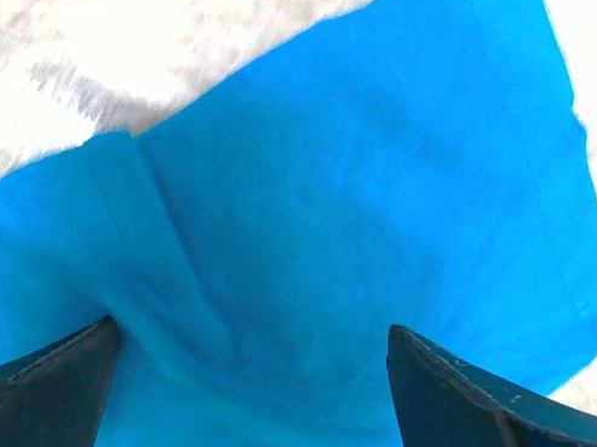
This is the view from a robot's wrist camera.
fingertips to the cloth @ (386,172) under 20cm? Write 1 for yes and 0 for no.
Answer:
1
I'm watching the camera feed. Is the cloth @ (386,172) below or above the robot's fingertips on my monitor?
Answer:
above
